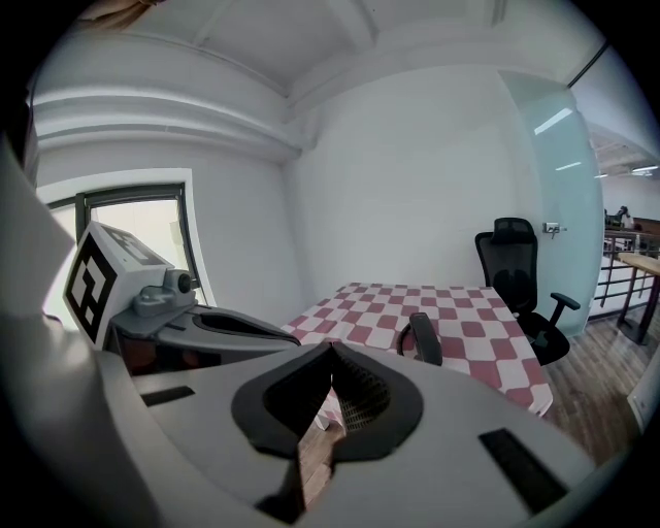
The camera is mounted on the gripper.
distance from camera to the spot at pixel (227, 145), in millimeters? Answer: 1011 mm
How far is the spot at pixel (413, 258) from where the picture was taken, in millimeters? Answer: 1219 mm
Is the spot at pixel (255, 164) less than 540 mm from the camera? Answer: no
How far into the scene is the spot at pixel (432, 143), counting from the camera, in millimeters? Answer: 912 mm
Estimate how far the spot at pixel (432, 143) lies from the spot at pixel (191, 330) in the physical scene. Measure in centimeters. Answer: 157.0 cm
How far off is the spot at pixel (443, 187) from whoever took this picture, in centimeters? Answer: 97.2 cm
